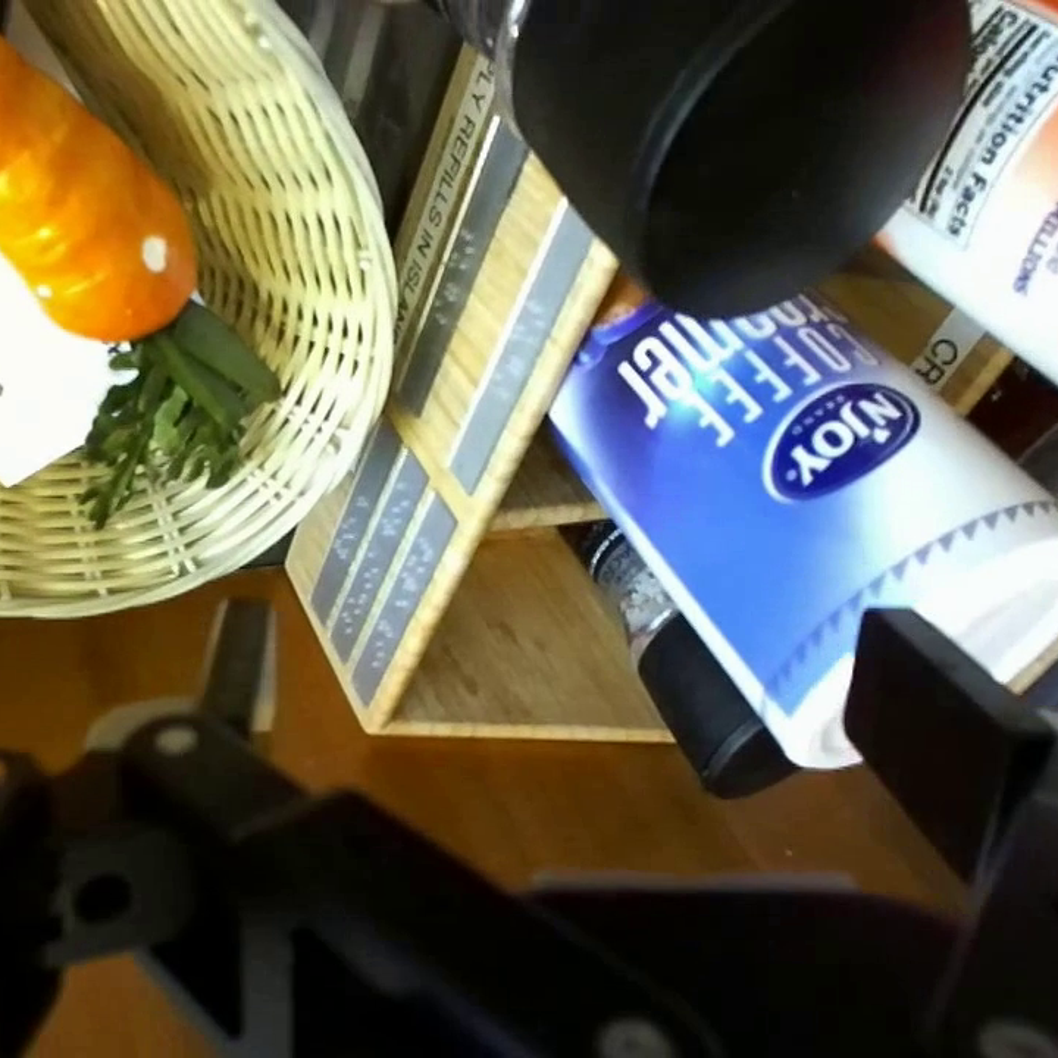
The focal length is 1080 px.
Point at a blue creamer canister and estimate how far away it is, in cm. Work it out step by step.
Pixel: (795, 506)
Opposite edges: (673, 597), (943, 403)
Apparent span = sqrt((943 - 673)**2 + (597 - 403)**2) = 332 px
True span ~ 7.1 cm
Distance from the camera = focal length * true span / apparent span = 1080 * 7.1 / 332 = 23.1 cm
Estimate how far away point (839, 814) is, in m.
0.407
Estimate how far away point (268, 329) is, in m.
0.308
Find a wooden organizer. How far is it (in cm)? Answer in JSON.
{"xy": [516, 648], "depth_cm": 41.4}
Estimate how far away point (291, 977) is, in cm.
9.7
